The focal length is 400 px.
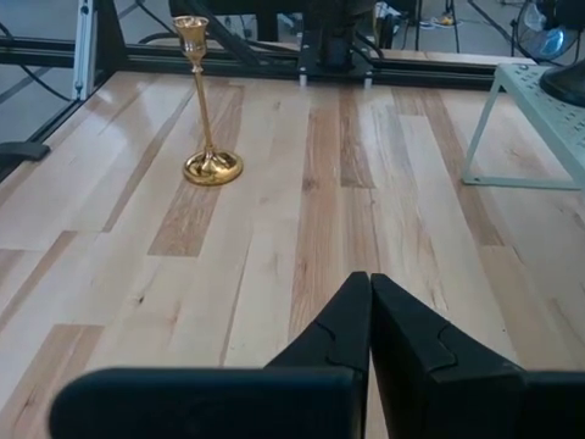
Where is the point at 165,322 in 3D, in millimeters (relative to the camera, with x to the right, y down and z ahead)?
(-97, 80, 317)

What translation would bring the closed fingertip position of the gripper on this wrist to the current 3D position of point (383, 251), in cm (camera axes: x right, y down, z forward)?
(6.5, 1.1, 26.2)

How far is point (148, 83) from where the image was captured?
0.645 m

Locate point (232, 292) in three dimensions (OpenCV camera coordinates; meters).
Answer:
(-0.049, 0.061, 0.338)

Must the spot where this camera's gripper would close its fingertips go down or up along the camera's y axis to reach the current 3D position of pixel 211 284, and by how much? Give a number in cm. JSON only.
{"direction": "down", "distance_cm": 3.6}

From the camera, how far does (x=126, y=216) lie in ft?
1.343

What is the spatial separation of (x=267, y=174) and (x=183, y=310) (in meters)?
0.194

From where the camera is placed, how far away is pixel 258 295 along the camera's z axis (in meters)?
0.334

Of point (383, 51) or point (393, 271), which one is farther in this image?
point (383, 51)

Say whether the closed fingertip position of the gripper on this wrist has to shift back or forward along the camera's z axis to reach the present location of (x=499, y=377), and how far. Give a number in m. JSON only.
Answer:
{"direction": "back", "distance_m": 0.071}

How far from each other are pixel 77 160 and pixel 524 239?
0.501 meters

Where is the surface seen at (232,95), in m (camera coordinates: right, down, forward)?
(-0.090, -0.188, 0.615)

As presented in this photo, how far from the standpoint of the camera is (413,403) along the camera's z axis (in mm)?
63

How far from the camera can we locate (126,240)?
384mm

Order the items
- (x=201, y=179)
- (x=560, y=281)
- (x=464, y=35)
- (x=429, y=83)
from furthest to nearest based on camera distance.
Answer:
(x=464, y=35)
(x=429, y=83)
(x=201, y=179)
(x=560, y=281)

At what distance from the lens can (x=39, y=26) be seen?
2.405ft

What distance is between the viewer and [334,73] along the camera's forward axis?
2.088ft

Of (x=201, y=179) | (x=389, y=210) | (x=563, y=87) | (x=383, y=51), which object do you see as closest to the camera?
(x=563, y=87)

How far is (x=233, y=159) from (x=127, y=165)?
0.121 metres

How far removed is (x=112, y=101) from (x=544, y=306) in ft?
1.967

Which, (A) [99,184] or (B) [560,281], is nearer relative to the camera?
(B) [560,281]

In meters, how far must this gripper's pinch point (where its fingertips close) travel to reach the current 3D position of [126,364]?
0.244

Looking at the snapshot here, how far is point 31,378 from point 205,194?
219 mm

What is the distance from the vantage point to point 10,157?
18.94 inches

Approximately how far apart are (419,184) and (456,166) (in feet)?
0.222

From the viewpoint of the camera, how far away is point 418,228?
1.289 feet
